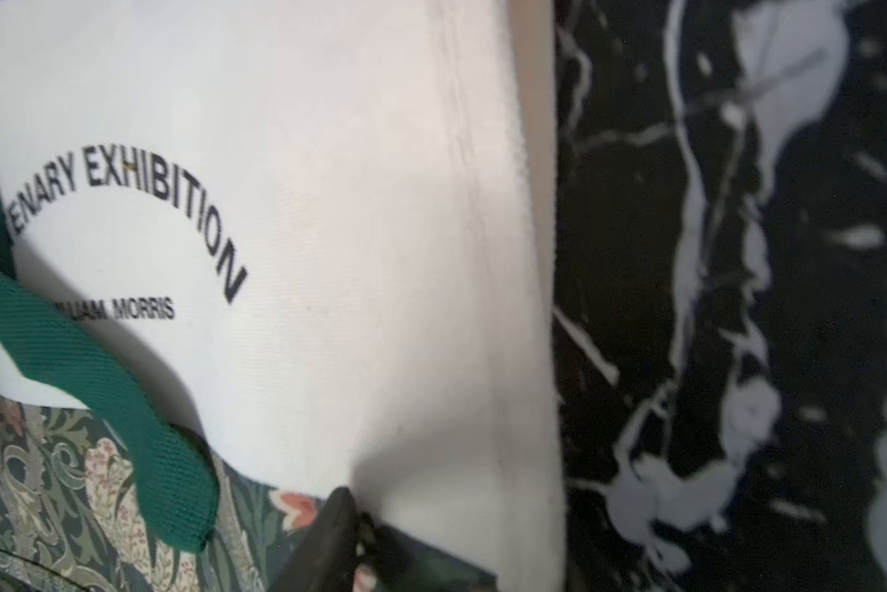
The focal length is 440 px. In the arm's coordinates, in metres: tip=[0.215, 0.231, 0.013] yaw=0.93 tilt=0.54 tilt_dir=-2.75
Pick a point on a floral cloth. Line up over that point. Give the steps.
Floral cloth: pixel (62, 530)
Spot straight below the gripper: (450, 507)
Gap right in the picture ≈ -0.205 m
Gap up in the picture ≈ -0.092 m
Picture right, in the arm's axes = (cos(yaw), sin(yaw)) = (cos(0.93), sin(0.93)) = (0.598, 0.802)
Picture up, in the arm's axes = (-sin(yaw), cos(yaw)) = (-0.802, 0.598)
Move = gap right × picture right + gap up × picture up = -0.205 × (0.598, 0.802) + (-0.092) × (-0.802, 0.598) = (-0.049, -0.219) m
Goal = tip + move = (0.215, 0.231) + (-0.049, -0.219) = (0.166, 0.012) m
Length of the move = √((-0.049)² + (-0.219)²) = 0.224 m
Lined up to begin with (within 0.02 m)? 0.224 ≥ 0.02, so no
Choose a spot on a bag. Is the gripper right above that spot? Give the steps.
Bag: pixel (237, 92)
Spot straight below the gripper: (450, 507)
Gap right in the picture ≈ -0.045 m
Gap up in the picture ≈ 0.081 m
Picture right, in the arm's axes = (cos(yaw), sin(yaw)) = (cos(0.93), sin(0.93)) = (0.598, 0.802)
Picture up, in the arm's axes = (-sin(yaw), cos(yaw)) = (-0.802, 0.598)
Move = gap right × picture right + gap up × picture up = -0.045 × (0.598, 0.802) + 0.081 × (-0.802, 0.598) = (-0.092, 0.012) m
Goal = tip + move = (0.215, 0.231) + (-0.092, 0.012) = (0.123, 0.243) m
Length of the move = √((-0.092)² + 0.012²) = 0.093 m
Lined up (within 0.02 m)? 0.093 ≥ 0.02, so no
